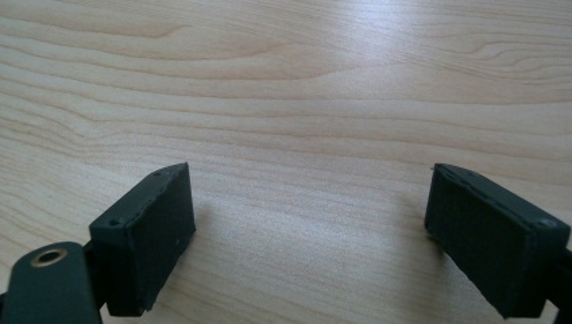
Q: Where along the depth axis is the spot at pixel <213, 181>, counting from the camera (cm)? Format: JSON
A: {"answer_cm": 10.9}
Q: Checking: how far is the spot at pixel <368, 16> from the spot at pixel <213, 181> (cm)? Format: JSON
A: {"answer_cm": 11.9}
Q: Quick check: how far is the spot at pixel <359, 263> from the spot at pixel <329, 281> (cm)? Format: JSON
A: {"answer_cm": 1.1}
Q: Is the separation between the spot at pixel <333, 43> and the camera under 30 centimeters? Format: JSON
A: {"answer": true}
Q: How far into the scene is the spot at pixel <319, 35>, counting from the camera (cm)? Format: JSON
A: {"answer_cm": 14.8}
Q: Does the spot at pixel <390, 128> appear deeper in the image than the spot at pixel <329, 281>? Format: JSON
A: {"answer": true}
